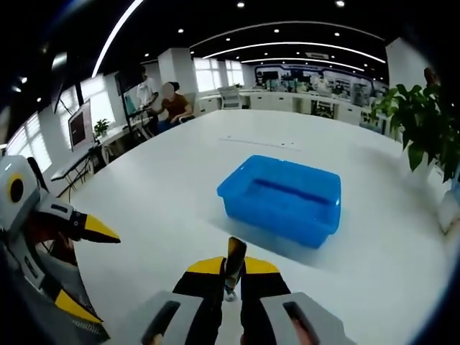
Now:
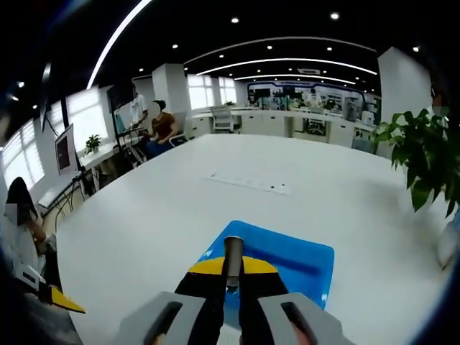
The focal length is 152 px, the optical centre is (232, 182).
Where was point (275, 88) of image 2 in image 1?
[283, 71]
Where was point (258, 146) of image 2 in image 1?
[267, 117]
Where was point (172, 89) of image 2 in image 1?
[179, 72]
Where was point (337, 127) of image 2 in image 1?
[344, 110]
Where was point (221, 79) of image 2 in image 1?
[227, 62]
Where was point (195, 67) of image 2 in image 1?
[201, 51]
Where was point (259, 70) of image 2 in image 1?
[266, 53]
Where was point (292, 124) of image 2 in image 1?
[300, 106]
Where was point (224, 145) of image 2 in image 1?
[236, 117]
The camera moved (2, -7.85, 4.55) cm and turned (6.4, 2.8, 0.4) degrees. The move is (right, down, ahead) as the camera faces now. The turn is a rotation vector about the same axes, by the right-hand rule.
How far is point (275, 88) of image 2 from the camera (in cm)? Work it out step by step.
In image 1: (283, 71)
Lens distortion: too large to triangulate
Depth by eye ≈ 490.4 cm
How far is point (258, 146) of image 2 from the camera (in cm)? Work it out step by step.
In image 1: (267, 117)
Lens distortion: too large to triangulate
Depth by eye ≈ 73.6 cm
